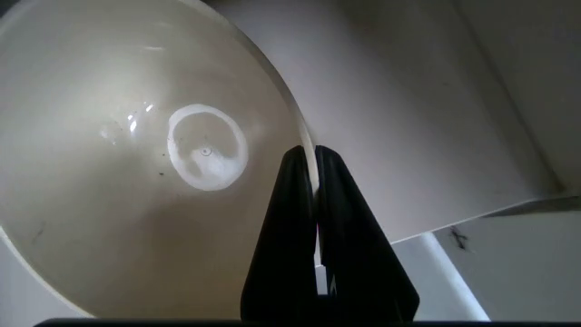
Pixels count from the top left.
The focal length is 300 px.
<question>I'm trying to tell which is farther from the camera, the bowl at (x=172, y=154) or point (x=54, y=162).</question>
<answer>the bowl at (x=172, y=154)</answer>
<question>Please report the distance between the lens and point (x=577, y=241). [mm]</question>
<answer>182 mm</answer>
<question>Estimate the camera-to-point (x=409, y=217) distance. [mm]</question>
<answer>208 mm</answer>
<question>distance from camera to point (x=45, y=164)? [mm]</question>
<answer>159 mm</answer>
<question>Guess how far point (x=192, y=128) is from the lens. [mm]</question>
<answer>192 mm</answer>
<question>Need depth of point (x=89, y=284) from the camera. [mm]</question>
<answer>154 mm</answer>
